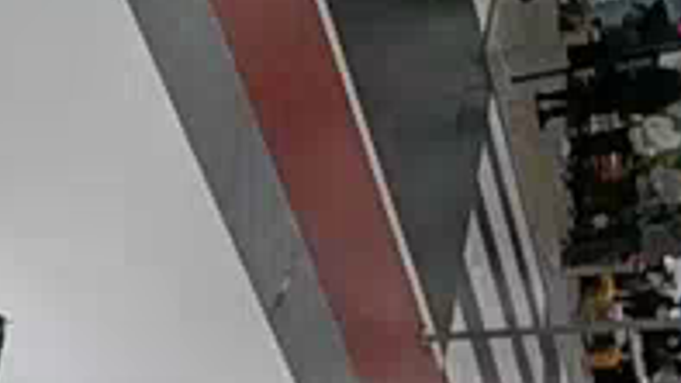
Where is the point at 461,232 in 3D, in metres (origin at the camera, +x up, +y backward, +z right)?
(-0.248, -4.722, 0.742)

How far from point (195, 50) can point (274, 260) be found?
75.5 centimetres

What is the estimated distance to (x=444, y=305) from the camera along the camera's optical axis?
4.129 metres

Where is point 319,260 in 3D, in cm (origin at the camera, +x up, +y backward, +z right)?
(-25.7, -287.2, -8.2)

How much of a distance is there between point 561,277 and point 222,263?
25.358ft

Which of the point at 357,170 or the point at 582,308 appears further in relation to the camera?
the point at 582,308

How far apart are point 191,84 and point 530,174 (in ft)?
18.052

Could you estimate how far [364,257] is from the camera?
3264 mm

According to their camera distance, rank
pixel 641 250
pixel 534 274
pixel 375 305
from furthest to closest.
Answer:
pixel 641 250
pixel 534 274
pixel 375 305

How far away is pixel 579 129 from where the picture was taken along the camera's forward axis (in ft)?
30.362

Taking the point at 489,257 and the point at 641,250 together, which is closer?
the point at 489,257

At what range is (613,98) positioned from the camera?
29.727ft

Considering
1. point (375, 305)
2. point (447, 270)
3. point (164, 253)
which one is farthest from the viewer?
point (447, 270)

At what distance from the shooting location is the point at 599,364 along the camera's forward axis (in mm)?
8381

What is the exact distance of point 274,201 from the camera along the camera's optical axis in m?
2.591

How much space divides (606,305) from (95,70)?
8553mm

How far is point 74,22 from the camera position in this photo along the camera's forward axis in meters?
0.372

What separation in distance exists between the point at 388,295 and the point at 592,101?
6.563 m

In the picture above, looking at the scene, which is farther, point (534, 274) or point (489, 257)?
point (534, 274)

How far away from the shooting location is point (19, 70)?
33.3 cm

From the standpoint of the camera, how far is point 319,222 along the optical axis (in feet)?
9.536

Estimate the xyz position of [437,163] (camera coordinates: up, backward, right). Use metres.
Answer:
(0.171, -4.469, 0.567)

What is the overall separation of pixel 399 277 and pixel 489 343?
67.62 inches
